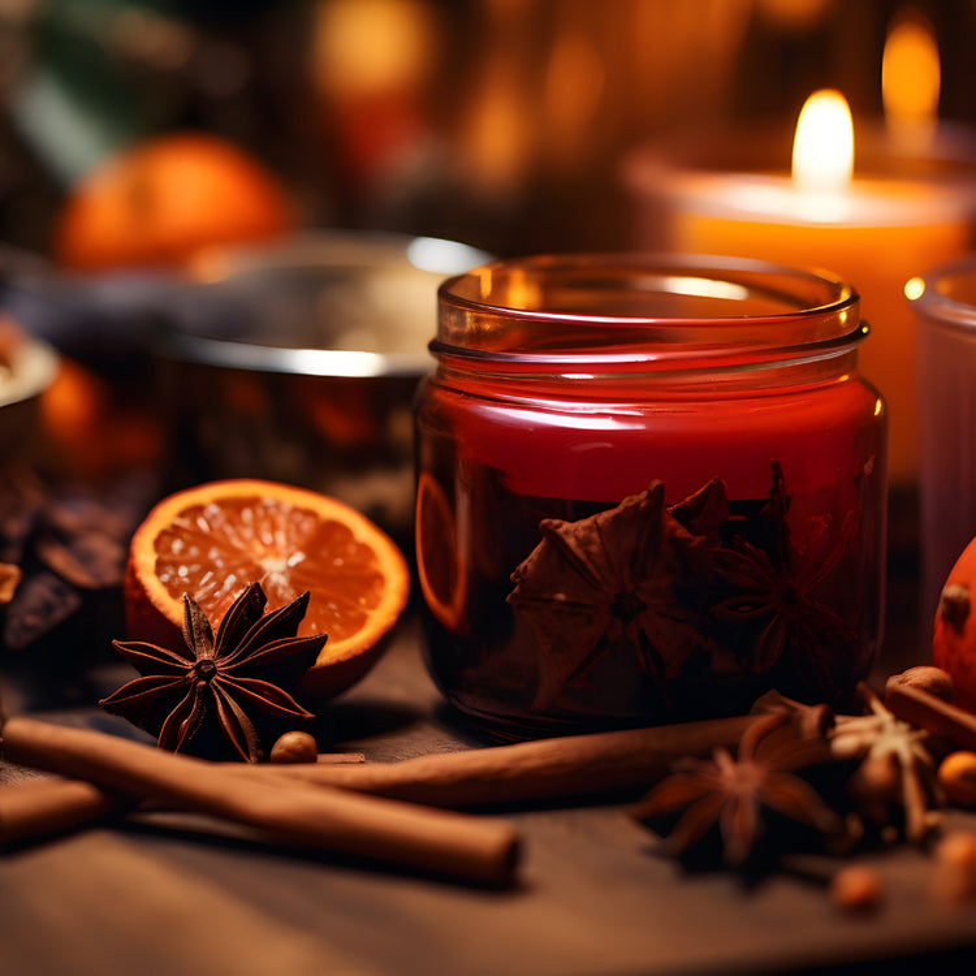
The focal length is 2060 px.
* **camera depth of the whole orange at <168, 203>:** 0.582 metres
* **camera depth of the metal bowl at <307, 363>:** 0.450 metres
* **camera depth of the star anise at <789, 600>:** 0.366 metres
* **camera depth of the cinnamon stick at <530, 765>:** 0.361 metres
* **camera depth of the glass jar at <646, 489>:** 0.360 metres
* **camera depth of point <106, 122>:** 0.646 metres
